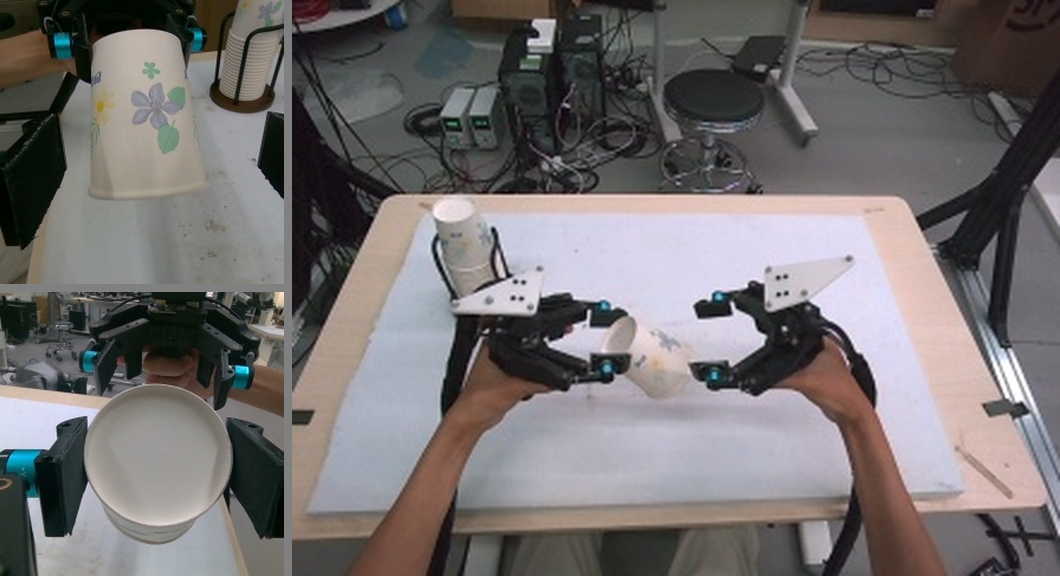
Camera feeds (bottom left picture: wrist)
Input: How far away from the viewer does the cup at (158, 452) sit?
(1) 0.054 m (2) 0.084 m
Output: 2
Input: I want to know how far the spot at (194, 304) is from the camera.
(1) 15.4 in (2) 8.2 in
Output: 2
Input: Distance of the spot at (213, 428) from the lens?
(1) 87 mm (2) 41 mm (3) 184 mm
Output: 1
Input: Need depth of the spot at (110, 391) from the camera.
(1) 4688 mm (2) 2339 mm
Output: 2
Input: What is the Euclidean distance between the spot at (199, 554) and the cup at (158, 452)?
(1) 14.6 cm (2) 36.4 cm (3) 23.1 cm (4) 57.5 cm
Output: 3
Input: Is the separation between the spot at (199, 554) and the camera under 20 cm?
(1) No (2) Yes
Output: 1
